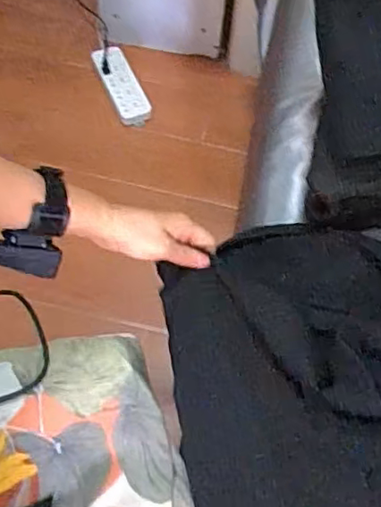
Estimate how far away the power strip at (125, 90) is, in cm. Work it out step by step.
Opposite edges: (105, 49), (141, 124)
True size ≈ 20.2 cm
Size in the image = √((141 − 105)² + (124 − 49)²) = 83 px
Focal length ≈ 580 px
Distance from the camera = focal length × true size ÷ size in the image = 580 × 20.2 ÷ 83 = 141.2 cm
